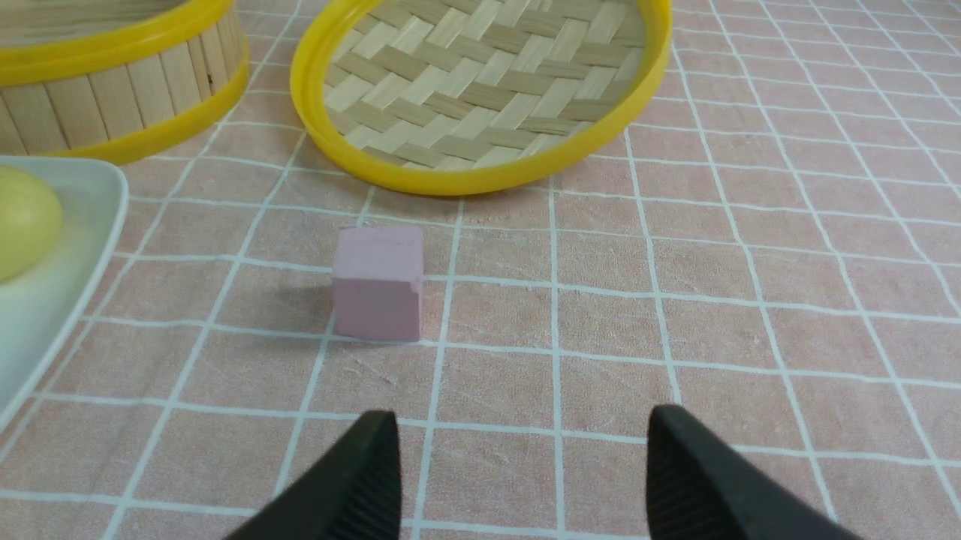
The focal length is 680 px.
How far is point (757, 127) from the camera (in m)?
0.44
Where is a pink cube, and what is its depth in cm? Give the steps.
Pixel: (378, 256)
Edge pixels: (375, 340), (379, 227)
Size in pixels = sqrt((379 - 375)^2 + (340 - 227)^2) = 113 px
Physical size ≈ 4.7 cm
Distance = focal length * physical size / size in pixels = 680 * 4.7 / 113 = 28.3 cm
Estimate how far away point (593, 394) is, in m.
0.27
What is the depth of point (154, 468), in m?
0.24
